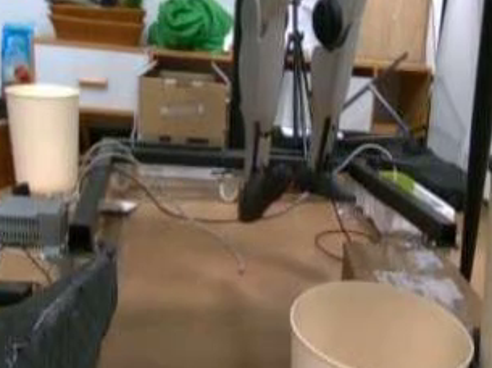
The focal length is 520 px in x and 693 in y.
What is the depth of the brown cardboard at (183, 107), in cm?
205.6
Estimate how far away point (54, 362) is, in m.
0.091
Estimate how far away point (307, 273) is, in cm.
149.3
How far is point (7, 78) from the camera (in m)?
2.229
